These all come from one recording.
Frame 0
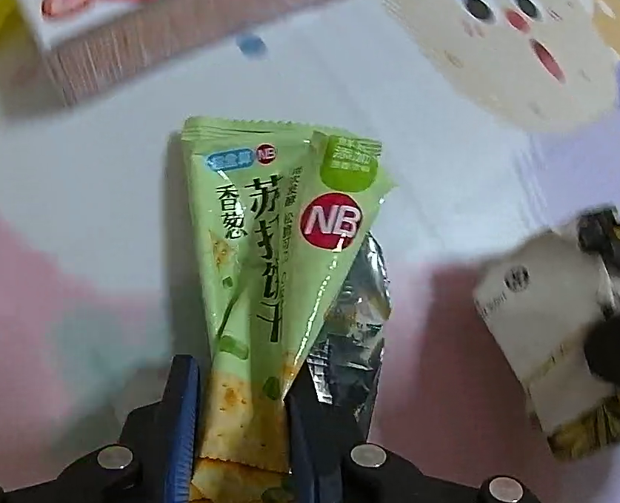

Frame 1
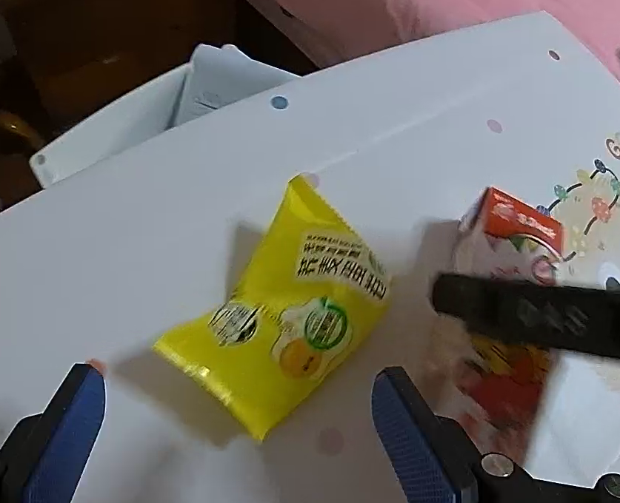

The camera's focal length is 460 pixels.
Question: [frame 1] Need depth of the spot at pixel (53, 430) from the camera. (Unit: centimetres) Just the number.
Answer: 8.0

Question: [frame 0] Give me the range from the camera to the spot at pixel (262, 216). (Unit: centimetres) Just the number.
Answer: 13.0

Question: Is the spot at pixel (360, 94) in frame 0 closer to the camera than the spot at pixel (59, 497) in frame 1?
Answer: No.

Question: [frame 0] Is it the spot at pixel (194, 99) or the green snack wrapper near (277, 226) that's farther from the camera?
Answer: spot at pixel (194, 99)

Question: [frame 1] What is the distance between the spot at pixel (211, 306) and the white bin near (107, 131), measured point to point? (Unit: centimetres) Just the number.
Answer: 52.6

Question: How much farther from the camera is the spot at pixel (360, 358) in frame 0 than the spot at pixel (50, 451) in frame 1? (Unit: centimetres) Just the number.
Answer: 4.7

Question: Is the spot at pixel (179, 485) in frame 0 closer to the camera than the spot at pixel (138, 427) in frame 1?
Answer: Yes.

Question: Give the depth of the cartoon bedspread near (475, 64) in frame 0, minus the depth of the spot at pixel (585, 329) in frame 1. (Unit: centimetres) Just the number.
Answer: 6.2

